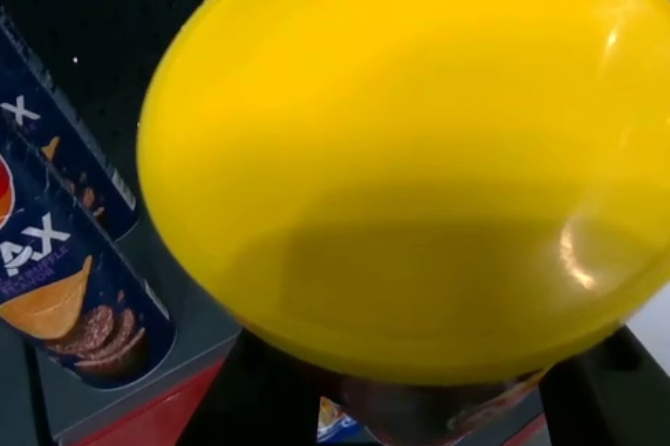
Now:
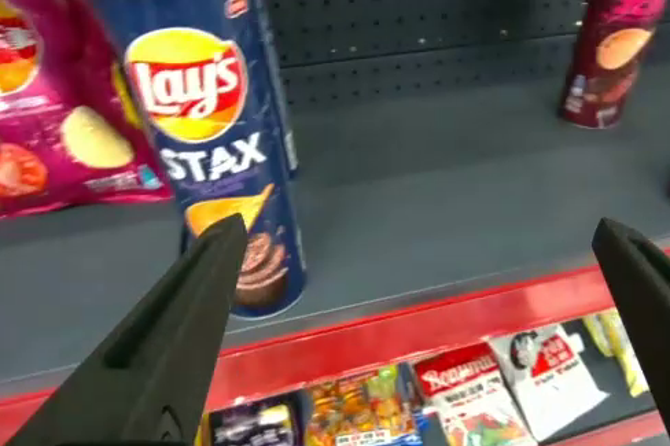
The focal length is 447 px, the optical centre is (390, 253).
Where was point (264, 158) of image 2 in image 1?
[68, 235]
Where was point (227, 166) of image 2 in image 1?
[24, 258]
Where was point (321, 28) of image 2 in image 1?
[122, 44]
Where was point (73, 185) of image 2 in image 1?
out of view
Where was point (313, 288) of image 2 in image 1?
[185, 333]
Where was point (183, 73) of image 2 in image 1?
out of view
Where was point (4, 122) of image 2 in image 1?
out of view
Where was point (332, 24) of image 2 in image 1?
[133, 38]
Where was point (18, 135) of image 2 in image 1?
out of view
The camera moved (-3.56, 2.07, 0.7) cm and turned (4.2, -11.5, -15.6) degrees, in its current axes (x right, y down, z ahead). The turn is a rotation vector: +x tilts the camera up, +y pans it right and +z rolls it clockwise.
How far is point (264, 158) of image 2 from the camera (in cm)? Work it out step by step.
Same point in image 1: (68, 235)
Lens distortion: small
Without the rotation = (68, 235) rotated by (-4.2, 11.5, 15.6) degrees = (199, 203)
Disparity in x = 199 - 264 = -65 px
Pixels from centre = 199 - 390 = -191 px
Depth = (focal length × move right - pixels from centre × move ahead) / disparity = (447 × (-3.56) - (-191) × 0.7) / (-65) = (-1591.32 - (-133.7)) / (-65) = -1457.62 / (-65) = 22.4 cm
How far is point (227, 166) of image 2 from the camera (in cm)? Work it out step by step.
Same point in image 1: (24, 258)
Lens distortion: small
Without the rotation = (24, 258) rotated by (-4.2, 11.5, 15.6) degrees = (160, 213)
Disparity in x = 160 - 227 = -67 px
Pixels from centre = 160 - 390 = -230 px
Depth = (focal length × move right - pixels from centre × move ahead) / disparity = (447 × (-3.56) - (-230) × 0.7) / (-67) = (-1591.32 - (-161)) / (-67) = -1430.32 / (-67) = 21.3 cm
